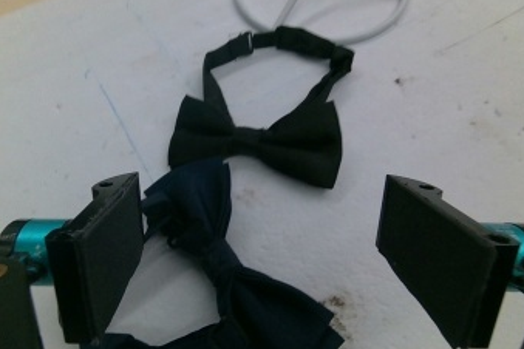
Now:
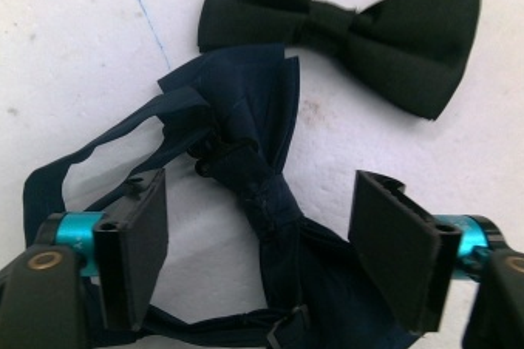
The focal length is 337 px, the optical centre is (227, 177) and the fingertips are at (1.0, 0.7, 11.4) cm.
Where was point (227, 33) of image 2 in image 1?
[185, 154]
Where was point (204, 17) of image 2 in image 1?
[171, 147]
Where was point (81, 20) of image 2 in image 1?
[95, 161]
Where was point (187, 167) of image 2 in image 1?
[165, 245]
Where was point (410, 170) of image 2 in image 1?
[324, 226]
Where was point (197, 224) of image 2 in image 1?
[175, 284]
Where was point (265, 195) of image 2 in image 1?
[211, 253]
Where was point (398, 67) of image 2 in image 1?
[296, 158]
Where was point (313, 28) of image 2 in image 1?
[238, 144]
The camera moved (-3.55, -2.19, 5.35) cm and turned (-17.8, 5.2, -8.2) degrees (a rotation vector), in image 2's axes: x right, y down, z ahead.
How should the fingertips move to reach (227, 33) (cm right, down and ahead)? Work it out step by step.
Match in image 1: (185, 154)
Lens distortion: small
With the camera's turn undone = (185, 154) rotated by (17.8, -5.2, 8.2) degrees = (161, 33)
Disparity in x = 161 - 227 = -66 px
Pixels from centre = 161 - 227 = -66 px
Depth = (focal length * move right - pixels from centre * move ahead) / disparity = (337 * (-3.55) - (-66) * 5.35) / (-66) = (-1196.35 - (-353.1)) / (-66) = -843.25 / (-66) = 12.8 cm
Right of the camera = (x - centre x) * depth / focal length = (227 - 227) * 12.8 / 337 = 0.0 cm
Down from the camera = (y - centre y) * depth / focal length = (33 - 177) * 12.8 / 337 = -5.5 cm
From the fingertips = (right, down, depth) - fingertips = (0.0, -5.5, 12.8) - (1.0, 0.7, 11.4) = (-1.0, -6.2, 1.4) cm
Between the fingers? no
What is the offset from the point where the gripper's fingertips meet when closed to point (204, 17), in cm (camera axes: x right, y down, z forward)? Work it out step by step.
Match in image 1: (171, 147)
Lens distortion: small
With the camera's turn undone = (171, 147) rotated by (17.8, -5.2, 8.2) degrees = (146, 22)
Disparity in x = 146 - 204 = -58 px
Pixels from centre = 146 - 227 = -81 px
Depth = (focal length * move right - pixels from centre * move ahead) / disparity = (337 * (-3.55) - (-81) * 5.35) / (-58) = (-1196.35 - (-433.35)) / (-58) = -763 / (-58) = 13.2 cm
Right of the camera = (x - centre x) * depth / focal length = (204 - 227) * 13.2 / 337 = -0.9 cm
Down from the camera = (y - centre y) * depth / focal length = (17 - 177) * 13.2 / 337 = -6.3 cm
From the fingertips = (right, down, depth) - fingertips = (-0.9, -6.3, 13.2) - (1.0, 0.7, 11.4) = (-1.9, -7.0, 1.8) cm
Between the fingers? no
